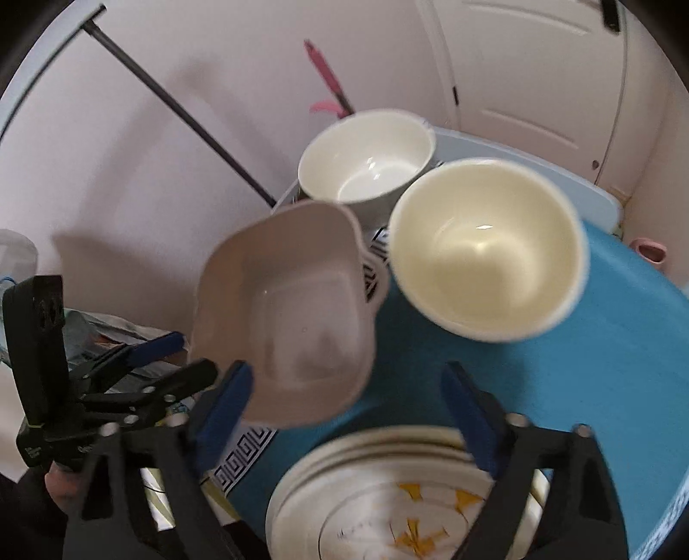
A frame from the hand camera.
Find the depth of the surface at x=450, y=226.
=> 6.6 inches.
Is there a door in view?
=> Yes, there's a door in the background.
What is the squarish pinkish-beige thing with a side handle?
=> A bowl.
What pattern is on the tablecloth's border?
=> A Greek key pattern.
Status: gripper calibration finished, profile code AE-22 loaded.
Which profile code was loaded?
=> The profile code loaded was AE-22.
